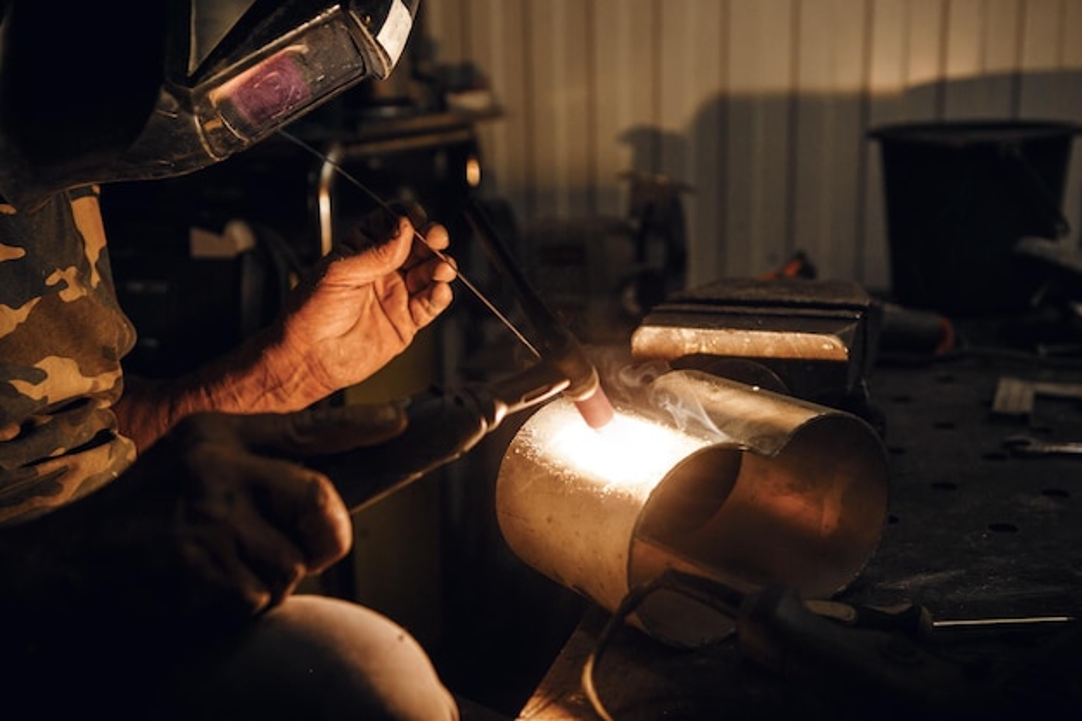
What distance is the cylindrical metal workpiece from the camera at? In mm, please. 1154
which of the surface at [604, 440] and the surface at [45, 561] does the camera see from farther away surface at [604, 440]
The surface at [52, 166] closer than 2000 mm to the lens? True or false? True.
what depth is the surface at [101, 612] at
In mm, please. 905
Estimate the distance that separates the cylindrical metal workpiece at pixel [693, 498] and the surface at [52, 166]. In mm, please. 459
